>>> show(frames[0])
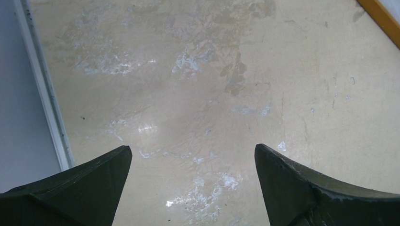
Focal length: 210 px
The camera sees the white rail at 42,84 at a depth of 325 mm.
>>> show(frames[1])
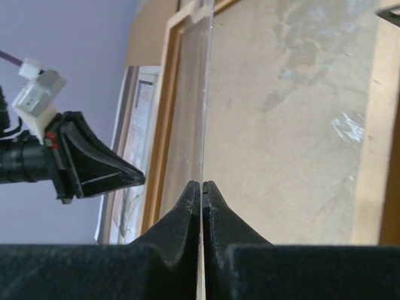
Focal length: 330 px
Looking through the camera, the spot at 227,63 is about 321 mm away.
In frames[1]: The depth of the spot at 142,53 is 610 mm.
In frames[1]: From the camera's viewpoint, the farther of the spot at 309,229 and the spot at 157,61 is the spot at 157,61.
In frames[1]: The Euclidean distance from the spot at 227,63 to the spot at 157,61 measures 226 mm.
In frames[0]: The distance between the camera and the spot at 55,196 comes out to 71 mm.
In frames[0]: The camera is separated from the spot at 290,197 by 89 mm.
